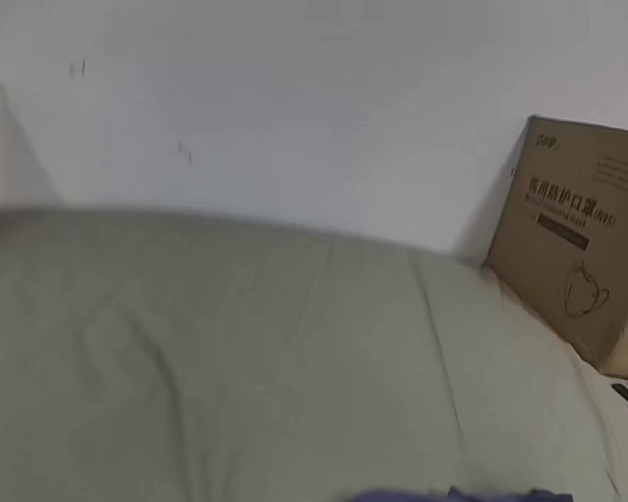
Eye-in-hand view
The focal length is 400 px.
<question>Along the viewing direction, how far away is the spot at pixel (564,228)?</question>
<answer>Roughly 34.4 inches from the viewpoint.</answer>
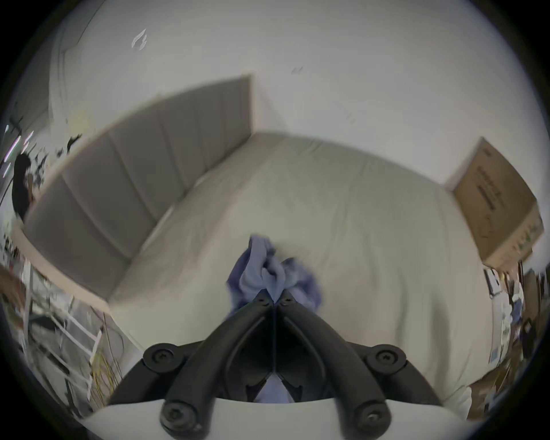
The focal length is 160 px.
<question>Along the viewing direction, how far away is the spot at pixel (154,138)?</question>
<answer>Roughly 13.4 inches from the viewpoint.</answer>
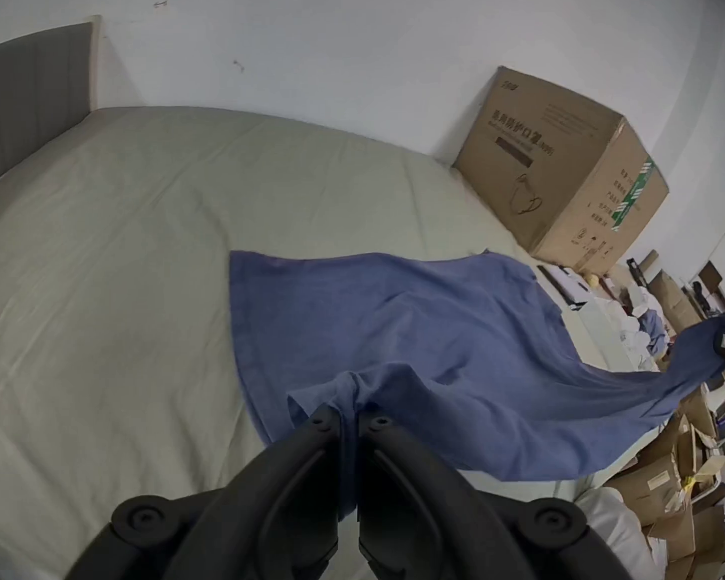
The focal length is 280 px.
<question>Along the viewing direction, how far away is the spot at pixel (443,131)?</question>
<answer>Roughly 39.9 inches from the viewpoint.</answer>
